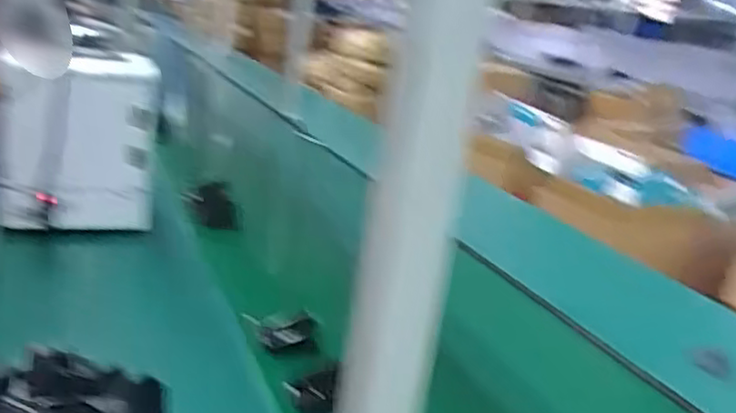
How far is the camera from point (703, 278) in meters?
2.162

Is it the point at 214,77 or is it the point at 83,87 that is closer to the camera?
the point at 83,87

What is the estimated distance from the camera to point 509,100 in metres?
2.375

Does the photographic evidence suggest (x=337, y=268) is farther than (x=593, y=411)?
Yes

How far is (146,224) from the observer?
40.89 inches

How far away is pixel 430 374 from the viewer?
1.130m

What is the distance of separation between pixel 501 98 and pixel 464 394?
4.822 feet

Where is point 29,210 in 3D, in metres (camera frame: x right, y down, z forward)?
(-0.447, 0.005, 0.942)

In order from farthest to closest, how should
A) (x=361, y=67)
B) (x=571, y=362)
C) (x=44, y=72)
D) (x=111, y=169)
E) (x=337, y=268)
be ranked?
(x=361, y=67)
(x=337, y=268)
(x=571, y=362)
(x=111, y=169)
(x=44, y=72)

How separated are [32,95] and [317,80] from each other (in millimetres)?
1830

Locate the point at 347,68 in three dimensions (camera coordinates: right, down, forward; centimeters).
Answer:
(-7.2, -49.3, 256.2)

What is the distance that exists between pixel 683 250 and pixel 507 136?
25.04 inches

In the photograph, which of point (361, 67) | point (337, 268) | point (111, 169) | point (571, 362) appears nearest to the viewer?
point (111, 169)

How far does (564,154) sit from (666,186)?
30.9 cm

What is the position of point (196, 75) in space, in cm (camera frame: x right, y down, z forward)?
(-51.3, -39.0, 213.5)

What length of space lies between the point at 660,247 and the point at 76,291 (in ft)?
5.910

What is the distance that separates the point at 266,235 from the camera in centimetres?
210.9

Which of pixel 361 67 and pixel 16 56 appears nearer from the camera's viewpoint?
pixel 16 56

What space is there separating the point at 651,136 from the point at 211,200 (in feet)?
5.839

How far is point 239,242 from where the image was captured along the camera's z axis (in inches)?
83.15

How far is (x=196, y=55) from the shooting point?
2169 mm

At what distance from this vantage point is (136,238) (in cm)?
98.1

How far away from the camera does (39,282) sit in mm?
964
